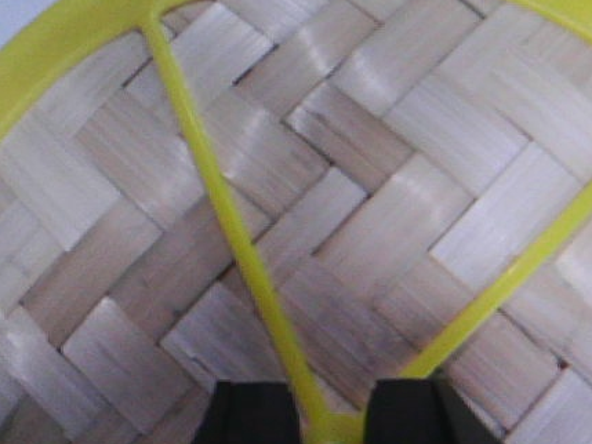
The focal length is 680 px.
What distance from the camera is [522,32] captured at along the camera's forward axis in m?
0.151

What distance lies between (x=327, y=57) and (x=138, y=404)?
0.264ft

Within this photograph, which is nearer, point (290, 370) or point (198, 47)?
point (290, 370)

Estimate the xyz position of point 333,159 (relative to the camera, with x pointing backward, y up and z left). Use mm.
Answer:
(-138, 13, -8)

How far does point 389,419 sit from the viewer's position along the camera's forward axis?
10.1cm

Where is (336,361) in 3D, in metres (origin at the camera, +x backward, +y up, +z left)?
(-0.126, -0.026, -0.007)

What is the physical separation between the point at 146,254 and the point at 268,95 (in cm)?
4.1

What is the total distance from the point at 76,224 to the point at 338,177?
2.13 inches

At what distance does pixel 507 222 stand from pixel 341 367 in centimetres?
4.4

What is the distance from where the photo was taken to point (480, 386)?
0.125 m

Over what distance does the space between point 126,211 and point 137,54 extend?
0.114 ft

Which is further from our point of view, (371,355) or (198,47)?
(198,47)

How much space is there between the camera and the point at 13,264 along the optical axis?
14.2cm

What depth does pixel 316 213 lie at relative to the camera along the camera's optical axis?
0.443 ft

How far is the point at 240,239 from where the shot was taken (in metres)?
0.133

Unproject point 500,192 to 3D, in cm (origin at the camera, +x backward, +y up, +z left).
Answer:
(-13.5, 0.6, -4.1)

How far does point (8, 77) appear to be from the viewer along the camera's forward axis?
148 millimetres

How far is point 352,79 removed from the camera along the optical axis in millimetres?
144

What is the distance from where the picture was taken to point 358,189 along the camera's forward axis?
0.446ft

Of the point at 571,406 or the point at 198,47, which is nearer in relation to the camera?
the point at 571,406
